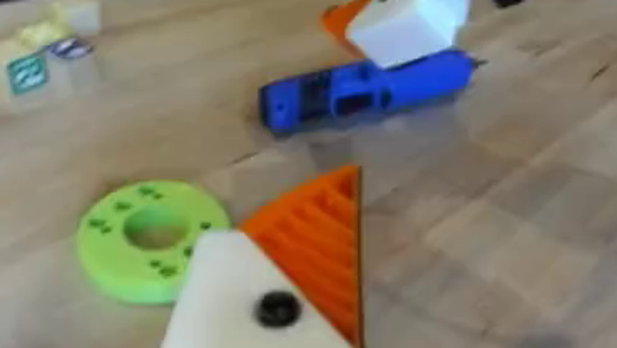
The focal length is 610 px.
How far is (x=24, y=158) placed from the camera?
449mm

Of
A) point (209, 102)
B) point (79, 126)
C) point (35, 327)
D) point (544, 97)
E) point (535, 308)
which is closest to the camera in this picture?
point (35, 327)

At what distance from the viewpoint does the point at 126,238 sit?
0.384 meters

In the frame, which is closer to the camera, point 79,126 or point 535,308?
point 535,308

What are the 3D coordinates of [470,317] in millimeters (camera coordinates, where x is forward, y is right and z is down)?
(379, 103, 90)

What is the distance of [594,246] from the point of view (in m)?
0.438

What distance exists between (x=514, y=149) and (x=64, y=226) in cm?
35.7

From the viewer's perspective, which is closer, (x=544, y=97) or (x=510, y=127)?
(x=510, y=127)

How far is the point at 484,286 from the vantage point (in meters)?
0.398

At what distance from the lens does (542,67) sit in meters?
0.636

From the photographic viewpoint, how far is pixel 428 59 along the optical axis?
53.1cm

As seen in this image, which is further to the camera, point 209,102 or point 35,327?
point 209,102

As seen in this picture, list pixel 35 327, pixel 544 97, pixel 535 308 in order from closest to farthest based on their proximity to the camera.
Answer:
pixel 35 327, pixel 535 308, pixel 544 97

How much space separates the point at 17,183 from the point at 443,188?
305mm

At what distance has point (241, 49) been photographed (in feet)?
1.967

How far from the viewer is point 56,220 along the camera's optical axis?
407 mm

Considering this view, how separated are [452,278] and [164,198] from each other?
196 mm

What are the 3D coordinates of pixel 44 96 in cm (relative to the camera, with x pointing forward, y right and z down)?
(50.7, -21.2, -6.3)

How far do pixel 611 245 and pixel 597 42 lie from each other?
1.156ft

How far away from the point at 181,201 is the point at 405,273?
0.154 m

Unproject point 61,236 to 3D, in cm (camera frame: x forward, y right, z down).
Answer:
(39.6, -15.5, 3.9)

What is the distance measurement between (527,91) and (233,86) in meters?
0.290

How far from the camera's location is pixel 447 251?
0.418 metres
